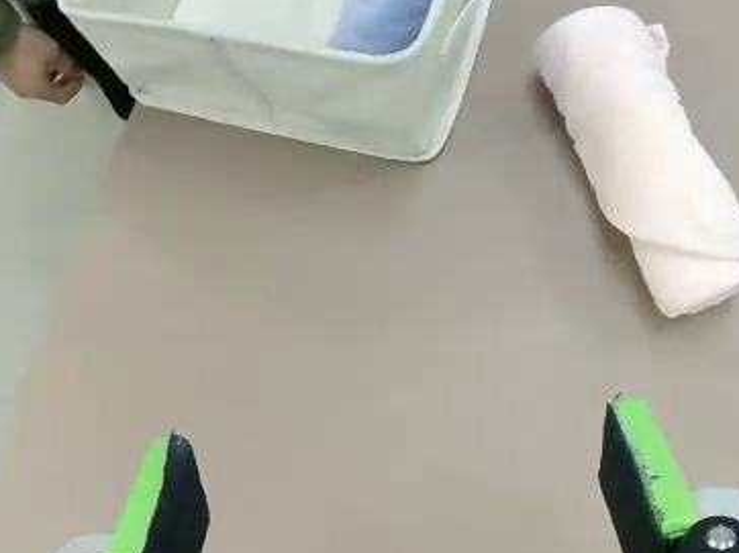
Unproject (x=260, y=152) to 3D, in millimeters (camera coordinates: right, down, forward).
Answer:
(-86, -98, 575)

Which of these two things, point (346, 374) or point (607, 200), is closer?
point (607, 200)

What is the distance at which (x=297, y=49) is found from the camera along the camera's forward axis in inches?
16.95

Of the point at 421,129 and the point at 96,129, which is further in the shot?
the point at 96,129

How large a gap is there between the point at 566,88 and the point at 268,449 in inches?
12.90

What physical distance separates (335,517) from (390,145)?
0.878 ft

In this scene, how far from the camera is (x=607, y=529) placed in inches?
18.34

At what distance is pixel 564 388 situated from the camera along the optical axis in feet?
1.622

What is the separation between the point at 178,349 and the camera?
0.544 m

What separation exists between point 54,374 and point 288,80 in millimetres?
301

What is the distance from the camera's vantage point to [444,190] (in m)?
0.543

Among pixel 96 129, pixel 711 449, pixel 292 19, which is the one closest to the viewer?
pixel 711 449

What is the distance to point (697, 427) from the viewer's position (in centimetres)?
47.3

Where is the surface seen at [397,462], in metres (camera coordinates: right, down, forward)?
(0.020, 0.128, 0.500)

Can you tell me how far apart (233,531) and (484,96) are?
37.4cm

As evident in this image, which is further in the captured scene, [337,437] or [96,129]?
[96,129]

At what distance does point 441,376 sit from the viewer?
51.0 cm

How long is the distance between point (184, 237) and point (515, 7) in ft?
1.072

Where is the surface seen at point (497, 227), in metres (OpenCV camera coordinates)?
(0.092, -0.035, 0.530)

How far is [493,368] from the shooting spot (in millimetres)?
506

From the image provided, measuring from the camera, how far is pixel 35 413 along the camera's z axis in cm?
54.9

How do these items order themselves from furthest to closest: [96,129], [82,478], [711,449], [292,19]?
[96,129] → [292,19] → [82,478] → [711,449]

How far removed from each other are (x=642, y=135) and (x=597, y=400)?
18.0cm
